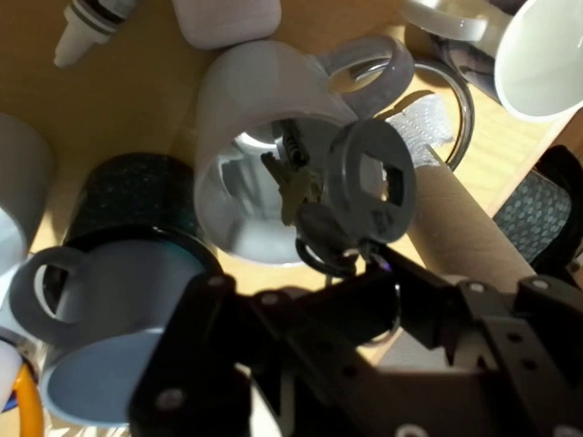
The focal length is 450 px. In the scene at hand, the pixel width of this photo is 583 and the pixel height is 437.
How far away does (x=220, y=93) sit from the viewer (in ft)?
0.754

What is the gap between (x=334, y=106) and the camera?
202 millimetres

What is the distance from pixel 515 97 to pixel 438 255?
10.1 cm

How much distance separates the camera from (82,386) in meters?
0.227

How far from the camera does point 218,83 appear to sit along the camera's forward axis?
9.52 inches

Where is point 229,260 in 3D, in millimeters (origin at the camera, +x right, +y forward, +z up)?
(-54, 391, -37)

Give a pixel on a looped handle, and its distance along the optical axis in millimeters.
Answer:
(393,84), 203 millimeters

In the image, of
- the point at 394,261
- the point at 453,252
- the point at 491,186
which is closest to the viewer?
the point at 394,261

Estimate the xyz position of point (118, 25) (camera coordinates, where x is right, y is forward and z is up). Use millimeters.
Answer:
(-95, 246, 106)

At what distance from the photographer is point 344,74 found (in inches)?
11.67

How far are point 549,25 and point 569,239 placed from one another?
0.881m

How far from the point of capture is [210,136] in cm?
20.4

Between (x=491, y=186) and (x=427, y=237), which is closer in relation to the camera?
(x=427, y=237)

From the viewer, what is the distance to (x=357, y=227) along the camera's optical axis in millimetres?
161

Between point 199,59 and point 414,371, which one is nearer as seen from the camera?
point 414,371

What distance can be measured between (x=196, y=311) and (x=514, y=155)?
0.354m

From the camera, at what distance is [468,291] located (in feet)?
0.395

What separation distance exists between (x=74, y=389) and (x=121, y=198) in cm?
10.5
